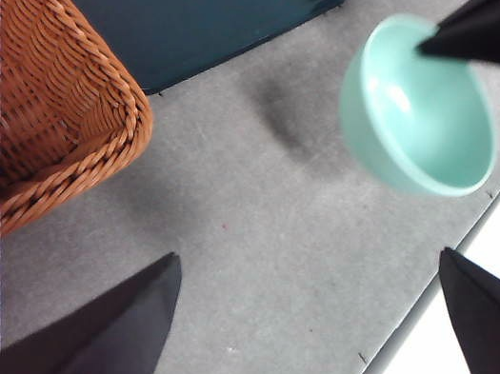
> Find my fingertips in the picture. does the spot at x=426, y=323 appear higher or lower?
The spot at x=426, y=323 is lower in the picture.
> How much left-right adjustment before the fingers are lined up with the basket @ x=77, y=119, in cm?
About 14.9 cm left.
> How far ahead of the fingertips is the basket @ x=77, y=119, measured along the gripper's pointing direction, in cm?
16.1 cm in the pointing direction.
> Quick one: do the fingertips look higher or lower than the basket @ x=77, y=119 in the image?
In the image, the fingertips appear lower than the basket @ x=77, y=119.
